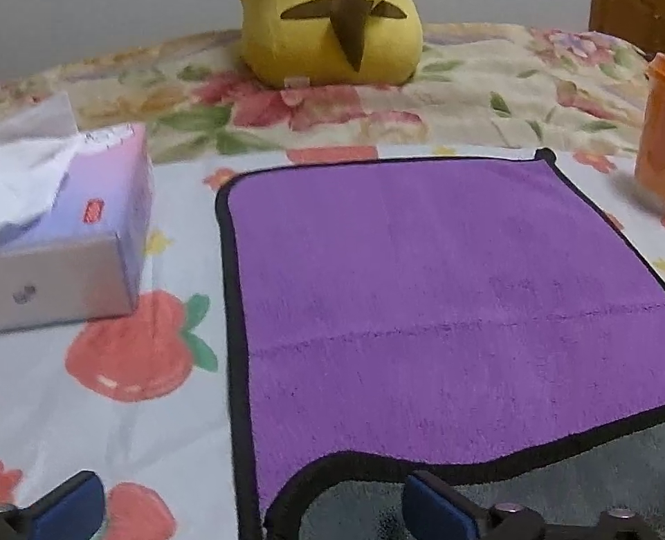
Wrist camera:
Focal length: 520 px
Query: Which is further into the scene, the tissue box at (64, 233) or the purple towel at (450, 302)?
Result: The purple towel.
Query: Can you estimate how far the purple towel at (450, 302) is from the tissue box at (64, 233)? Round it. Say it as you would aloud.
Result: Eight inches.
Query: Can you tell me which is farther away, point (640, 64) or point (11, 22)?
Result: Point (11, 22).
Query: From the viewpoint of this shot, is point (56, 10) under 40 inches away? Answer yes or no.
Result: No.
